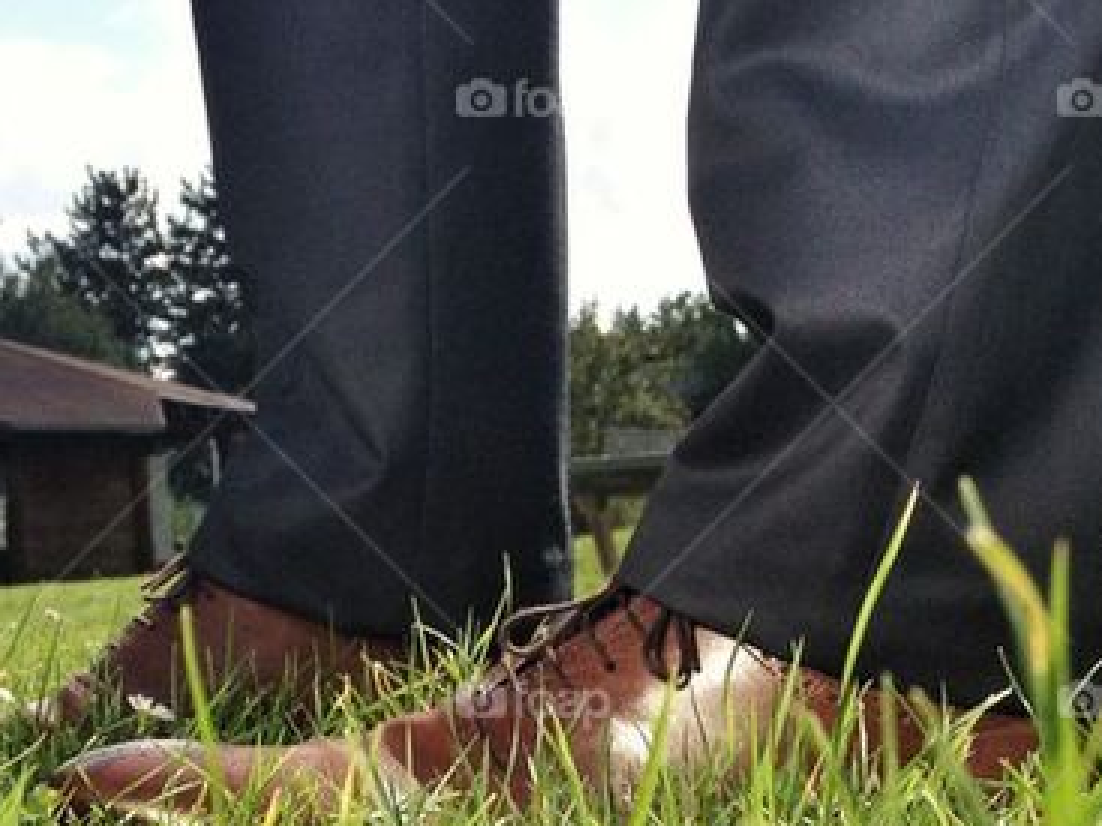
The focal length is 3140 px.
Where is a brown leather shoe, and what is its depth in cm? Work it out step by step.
Pixel: (569, 722)
Edges: (55, 785), (1028, 722)
Apparent size = √((1028 − 55)² + (785 − 722)²) = 975 px
Physical size ≈ 28.0 cm
Distance = focal length × physical size / apparent size = 3140 × 28.0 / 975 = 90.2 cm
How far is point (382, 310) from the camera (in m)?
1.146
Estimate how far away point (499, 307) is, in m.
1.155
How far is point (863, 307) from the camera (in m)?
0.895
